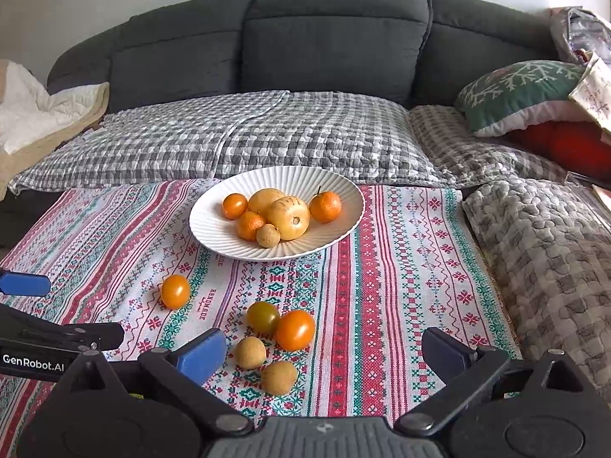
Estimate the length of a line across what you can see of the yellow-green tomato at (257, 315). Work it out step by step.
Physical size ≈ 2.9 cm
Endpoints: (247, 309), (275, 325)
Apparent size = √((275 − 247)² + (325 − 309)²) = 32 px
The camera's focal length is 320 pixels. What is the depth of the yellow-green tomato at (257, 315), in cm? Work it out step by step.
Distance = focal length × physical size / apparent size = 320 × 2.9 / 32 = 29.0 cm
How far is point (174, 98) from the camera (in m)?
0.911
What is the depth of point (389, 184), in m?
0.451
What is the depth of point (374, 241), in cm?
37.7
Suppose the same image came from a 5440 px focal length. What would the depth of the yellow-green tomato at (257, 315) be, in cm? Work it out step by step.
Distance = focal length × physical size / apparent size = 5440 × 2.9 / 32 = 493.0 cm
